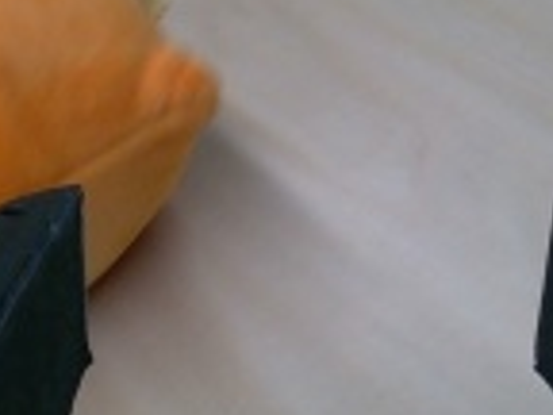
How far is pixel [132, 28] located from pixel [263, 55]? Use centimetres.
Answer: They're about 10.3 cm apart.
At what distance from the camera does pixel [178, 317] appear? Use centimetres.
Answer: Looks like 21.8 cm.
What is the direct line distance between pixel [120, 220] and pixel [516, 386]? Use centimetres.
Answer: Roughly 10.0 cm in a straight line.
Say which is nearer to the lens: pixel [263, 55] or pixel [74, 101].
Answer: Pixel [74, 101], I think.
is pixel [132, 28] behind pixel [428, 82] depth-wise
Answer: No
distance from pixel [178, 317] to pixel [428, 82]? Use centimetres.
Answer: ~11.2 cm
